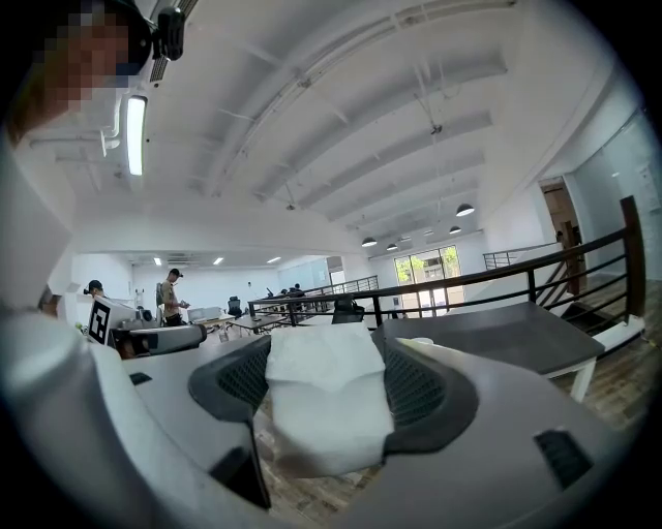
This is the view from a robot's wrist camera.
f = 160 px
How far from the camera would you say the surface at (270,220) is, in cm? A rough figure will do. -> 424 cm.
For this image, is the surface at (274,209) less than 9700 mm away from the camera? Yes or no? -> Yes.
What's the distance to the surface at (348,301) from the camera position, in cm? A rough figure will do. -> 150 cm.
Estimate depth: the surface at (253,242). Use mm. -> 3779 mm.
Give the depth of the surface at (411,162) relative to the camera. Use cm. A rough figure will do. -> 345 cm.
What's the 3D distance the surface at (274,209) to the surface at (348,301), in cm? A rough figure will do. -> 398 cm.
